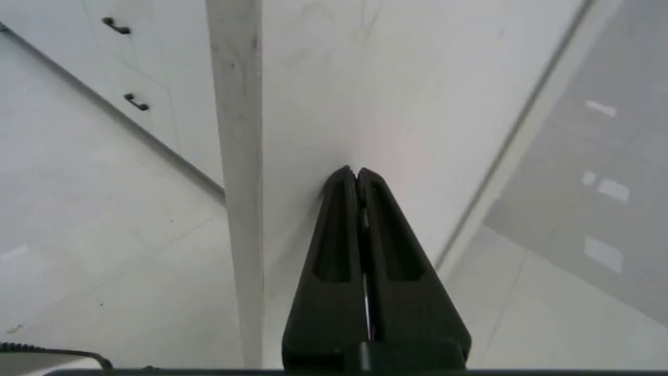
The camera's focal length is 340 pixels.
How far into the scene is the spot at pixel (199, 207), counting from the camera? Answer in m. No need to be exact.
0.99
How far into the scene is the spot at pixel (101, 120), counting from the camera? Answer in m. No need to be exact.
1.28
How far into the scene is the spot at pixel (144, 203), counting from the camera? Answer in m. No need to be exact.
1.00
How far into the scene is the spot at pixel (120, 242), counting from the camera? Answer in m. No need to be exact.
0.89
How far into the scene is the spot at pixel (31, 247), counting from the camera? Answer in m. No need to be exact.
0.87
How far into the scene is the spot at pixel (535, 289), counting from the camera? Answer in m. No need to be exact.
0.87
